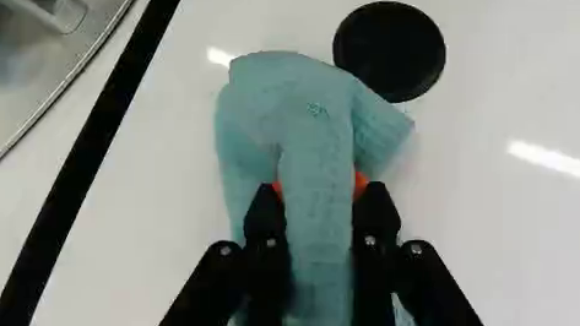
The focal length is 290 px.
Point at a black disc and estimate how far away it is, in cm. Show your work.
Pixel: (389, 44)
Edge pixels: (348, 17), (437, 78)
Span in the image = sqrt((437 - 348)**2 + (78 - 17)**2) = 108 px
Physical span ~ 8.7 cm
Depth = focal length * physical span / span in the image = 290 * 8.7 / 108 = 23.4 cm
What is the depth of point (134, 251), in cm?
20.4
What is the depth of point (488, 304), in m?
0.186
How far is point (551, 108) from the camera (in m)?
0.216
